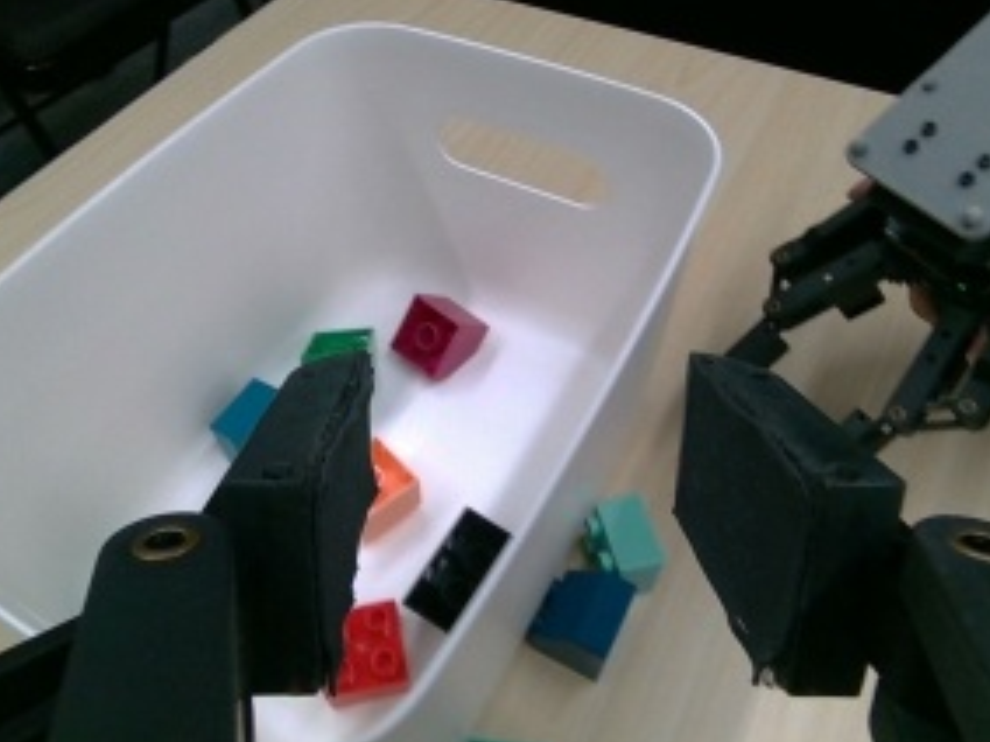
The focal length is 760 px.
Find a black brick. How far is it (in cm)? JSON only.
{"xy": [460, 565], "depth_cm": 30.1}
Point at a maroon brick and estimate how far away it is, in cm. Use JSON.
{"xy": [439, 334], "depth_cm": 37.4}
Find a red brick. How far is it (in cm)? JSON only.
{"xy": [369, 649], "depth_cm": 29.2}
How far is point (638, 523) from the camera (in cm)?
30.6
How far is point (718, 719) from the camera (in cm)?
29.0
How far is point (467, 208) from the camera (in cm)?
37.3
